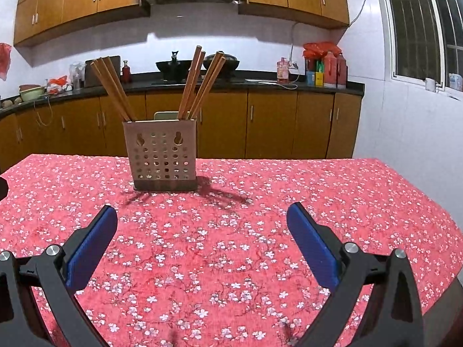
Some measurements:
I'd like the distance from the camera to the perforated beige utensil holder.
36.4 cm, roughly.

Tell me: the floral red cloth at (209, 267) or the long wooden stick at (95, 64), which is nearer the camera?
The floral red cloth, I think.

Give me the width of the perforated beige utensil holder, please.
It measures about 12.7 cm.

